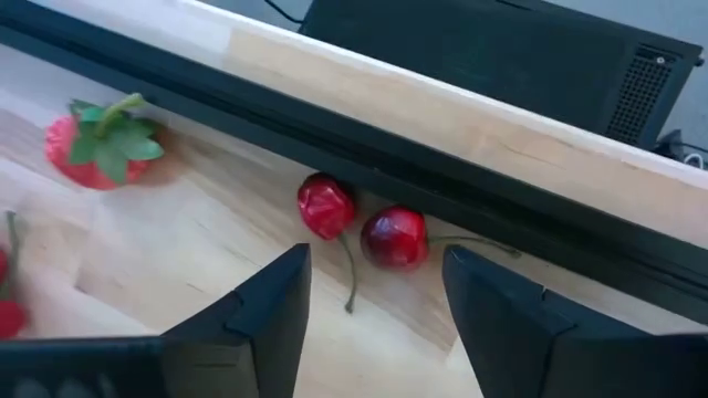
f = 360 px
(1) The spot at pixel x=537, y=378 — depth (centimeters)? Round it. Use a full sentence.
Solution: Seen from the camera, the spot at pixel x=537, y=378 lies at a depth of 6 cm.
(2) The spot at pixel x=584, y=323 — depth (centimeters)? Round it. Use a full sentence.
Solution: Seen from the camera, the spot at pixel x=584, y=323 lies at a depth of 6 cm.
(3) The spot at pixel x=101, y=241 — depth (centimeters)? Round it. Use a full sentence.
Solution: Seen from the camera, the spot at pixel x=101, y=241 lies at a depth of 18 cm.
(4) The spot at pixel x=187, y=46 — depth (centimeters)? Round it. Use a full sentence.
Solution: Seen from the camera, the spot at pixel x=187, y=46 lies at a depth of 14 cm.
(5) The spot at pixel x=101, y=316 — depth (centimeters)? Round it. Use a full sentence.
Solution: Seen from the camera, the spot at pixel x=101, y=316 lies at a depth of 18 cm.
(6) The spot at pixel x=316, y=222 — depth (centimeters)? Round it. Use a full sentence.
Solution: Seen from the camera, the spot at pixel x=316, y=222 lies at a depth of 13 cm.
